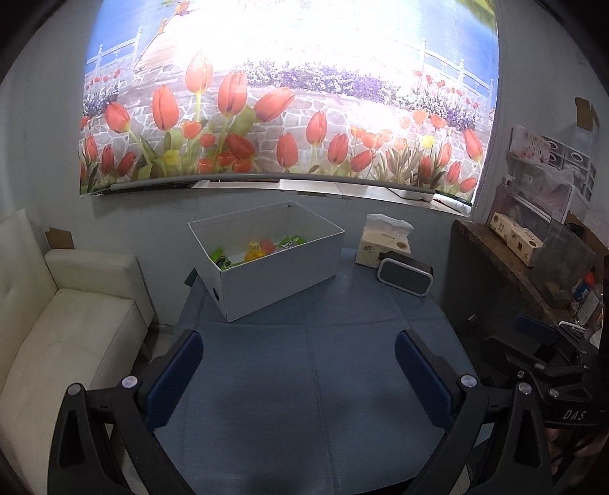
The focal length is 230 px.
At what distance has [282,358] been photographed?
0.363 m

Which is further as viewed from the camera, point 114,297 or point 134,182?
point 114,297

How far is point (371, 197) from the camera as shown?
712 mm

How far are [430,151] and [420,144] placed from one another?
0.167ft

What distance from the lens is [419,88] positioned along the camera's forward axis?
1.605ft

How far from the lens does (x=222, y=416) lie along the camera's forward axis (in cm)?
26.3

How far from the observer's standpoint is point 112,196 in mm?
614

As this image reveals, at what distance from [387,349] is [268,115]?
0.614 metres

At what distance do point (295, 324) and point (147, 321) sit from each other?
31.89 inches

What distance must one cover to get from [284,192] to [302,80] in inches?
13.32

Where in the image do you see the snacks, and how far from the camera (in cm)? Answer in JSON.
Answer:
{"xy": [259, 248], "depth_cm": 59.4}

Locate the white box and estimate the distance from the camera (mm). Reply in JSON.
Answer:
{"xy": [274, 278], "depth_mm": 430}

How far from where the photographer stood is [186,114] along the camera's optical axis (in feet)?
1.579

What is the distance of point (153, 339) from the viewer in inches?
38.07

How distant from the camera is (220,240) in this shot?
541 millimetres

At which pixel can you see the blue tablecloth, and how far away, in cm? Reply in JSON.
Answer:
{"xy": [305, 400], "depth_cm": 30.2}

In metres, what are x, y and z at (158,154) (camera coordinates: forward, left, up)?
(0.529, 0.406, 0.309)

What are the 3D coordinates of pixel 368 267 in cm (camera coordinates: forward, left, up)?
(61.1, -18.4, -1.2)

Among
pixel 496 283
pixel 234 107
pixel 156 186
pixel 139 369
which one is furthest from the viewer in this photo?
pixel 496 283

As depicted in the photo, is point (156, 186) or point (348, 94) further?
point (156, 186)
